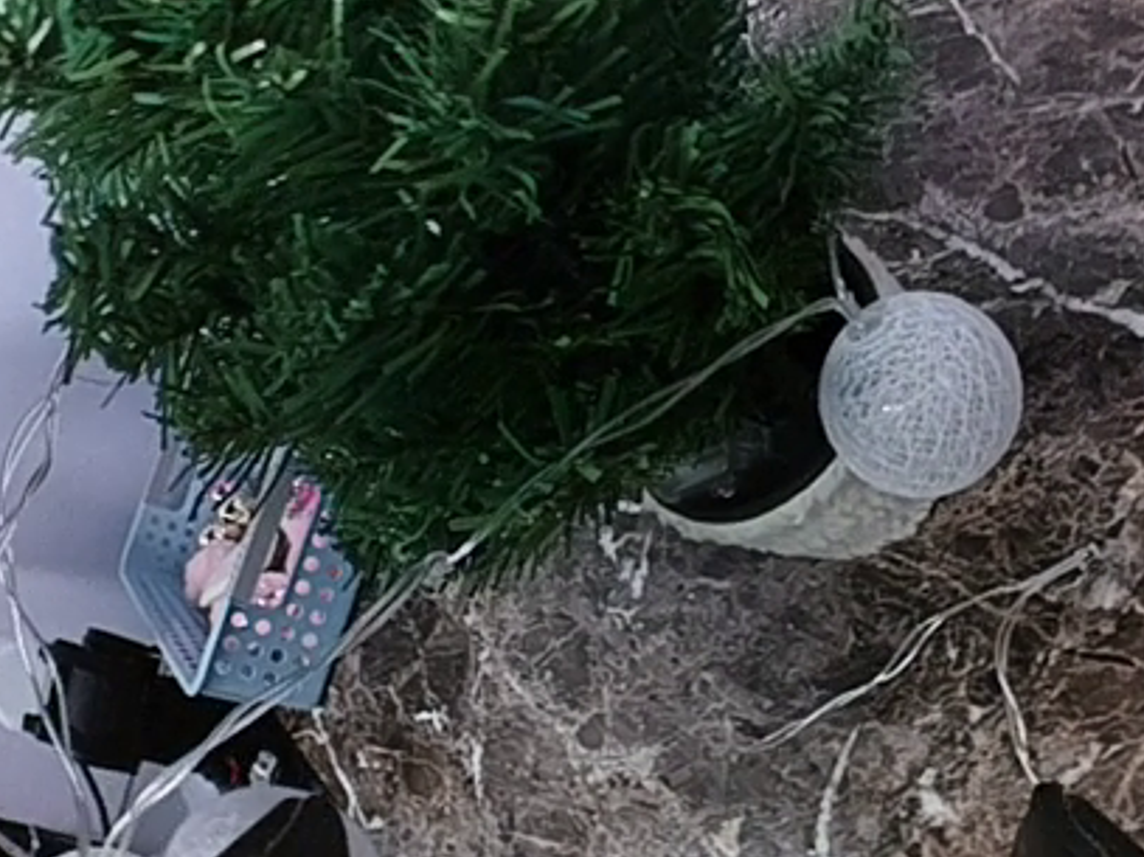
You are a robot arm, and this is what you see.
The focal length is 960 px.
Prompt: Is it false that the blue basket at (262, 647) sits right of the photo's centre?
Options: no | yes
Response: yes

Prompt: If the wrist turned the camera away from the white ball at (917, 375), would it be turning left or right?
Options: right | left
Response: left

